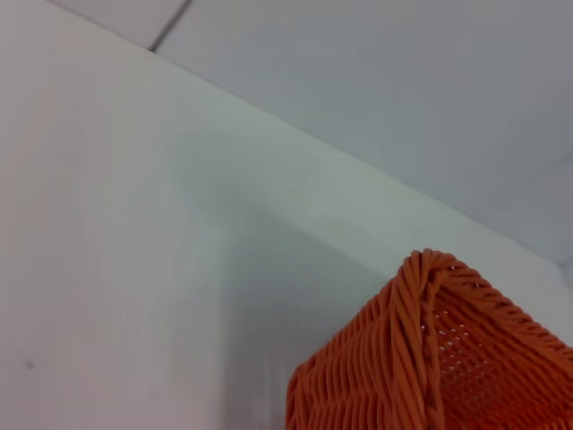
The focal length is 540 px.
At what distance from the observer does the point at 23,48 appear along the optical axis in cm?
30.4

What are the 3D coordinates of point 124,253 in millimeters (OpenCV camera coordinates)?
(-79, 18, 279)

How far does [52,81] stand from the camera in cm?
30.6

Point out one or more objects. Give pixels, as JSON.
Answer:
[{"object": "basket", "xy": [429, 358]}]

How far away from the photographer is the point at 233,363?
0.293 metres

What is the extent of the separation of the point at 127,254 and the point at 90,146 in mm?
66

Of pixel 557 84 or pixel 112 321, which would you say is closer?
pixel 112 321

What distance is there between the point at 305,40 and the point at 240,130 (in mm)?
79

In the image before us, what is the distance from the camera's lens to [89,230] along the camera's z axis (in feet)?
0.891

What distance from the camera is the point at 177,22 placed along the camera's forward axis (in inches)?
14.78

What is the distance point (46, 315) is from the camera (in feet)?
0.778

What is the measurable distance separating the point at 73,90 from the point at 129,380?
0.550 feet

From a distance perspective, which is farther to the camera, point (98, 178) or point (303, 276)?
point (303, 276)

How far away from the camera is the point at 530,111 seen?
469 millimetres

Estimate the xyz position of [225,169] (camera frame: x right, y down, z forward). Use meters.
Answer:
(-0.037, -0.032, 0.366)

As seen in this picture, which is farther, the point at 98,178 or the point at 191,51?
the point at 191,51

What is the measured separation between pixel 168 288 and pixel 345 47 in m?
0.225

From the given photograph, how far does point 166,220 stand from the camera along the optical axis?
1.012ft
